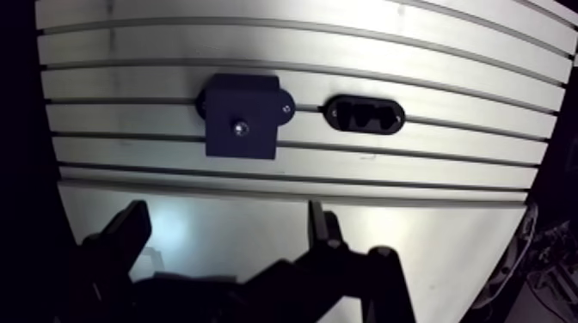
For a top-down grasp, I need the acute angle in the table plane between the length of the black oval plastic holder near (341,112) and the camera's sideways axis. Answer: 4°
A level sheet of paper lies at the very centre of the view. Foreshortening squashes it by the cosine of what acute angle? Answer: 26°
